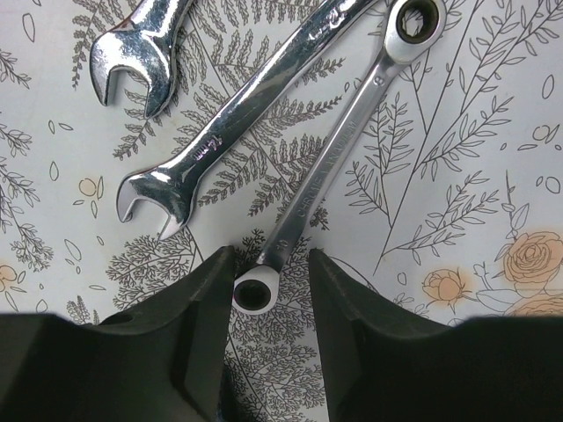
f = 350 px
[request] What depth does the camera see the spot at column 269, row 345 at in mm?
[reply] 172 millimeters
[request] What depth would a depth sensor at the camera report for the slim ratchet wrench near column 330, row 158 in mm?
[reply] 134 millimeters
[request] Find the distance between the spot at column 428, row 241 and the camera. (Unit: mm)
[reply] 148 millimeters
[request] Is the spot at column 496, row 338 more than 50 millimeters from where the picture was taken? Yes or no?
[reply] no
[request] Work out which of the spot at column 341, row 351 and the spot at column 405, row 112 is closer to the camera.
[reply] the spot at column 341, row 351
